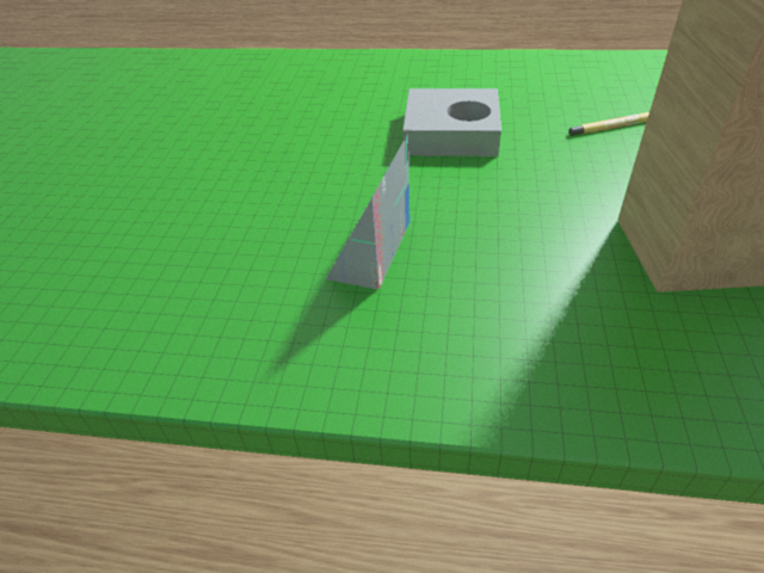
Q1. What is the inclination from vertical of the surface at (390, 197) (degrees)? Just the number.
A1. 0

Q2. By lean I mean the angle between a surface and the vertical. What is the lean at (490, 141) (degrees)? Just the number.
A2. 0

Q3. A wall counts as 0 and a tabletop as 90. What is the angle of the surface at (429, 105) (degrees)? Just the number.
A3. 90

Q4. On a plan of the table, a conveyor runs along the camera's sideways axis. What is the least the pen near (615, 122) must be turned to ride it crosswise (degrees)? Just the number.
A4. 78

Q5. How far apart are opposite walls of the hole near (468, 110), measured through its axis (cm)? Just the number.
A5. 4

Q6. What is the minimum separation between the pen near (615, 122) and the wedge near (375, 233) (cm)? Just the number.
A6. 20

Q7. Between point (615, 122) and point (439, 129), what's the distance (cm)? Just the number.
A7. 17

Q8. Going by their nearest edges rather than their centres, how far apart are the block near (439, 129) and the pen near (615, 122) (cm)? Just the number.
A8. 7

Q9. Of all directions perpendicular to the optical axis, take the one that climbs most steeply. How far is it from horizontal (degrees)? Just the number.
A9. 46

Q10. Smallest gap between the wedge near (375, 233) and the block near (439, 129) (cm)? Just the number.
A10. 10

